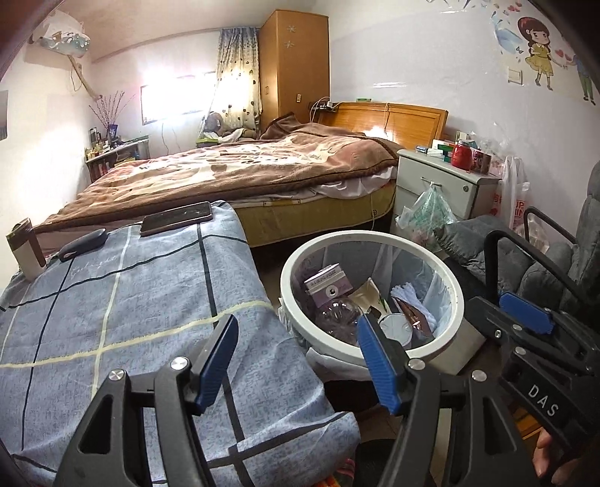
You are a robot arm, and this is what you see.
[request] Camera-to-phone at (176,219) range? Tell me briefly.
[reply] About 0.418 m from the camera.
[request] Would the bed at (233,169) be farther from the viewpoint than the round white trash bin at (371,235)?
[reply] Yes.
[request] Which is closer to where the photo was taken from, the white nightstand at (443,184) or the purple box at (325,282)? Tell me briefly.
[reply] the purple box
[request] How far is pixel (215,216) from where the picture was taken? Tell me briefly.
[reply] 0.441 m.
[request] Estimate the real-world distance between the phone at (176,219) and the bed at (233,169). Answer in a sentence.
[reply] I get 0.673 m.
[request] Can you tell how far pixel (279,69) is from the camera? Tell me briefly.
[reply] Estimated at 1.610 m.
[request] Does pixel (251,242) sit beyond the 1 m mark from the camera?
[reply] No.
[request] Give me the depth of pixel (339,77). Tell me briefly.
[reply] Around 1.666 m.
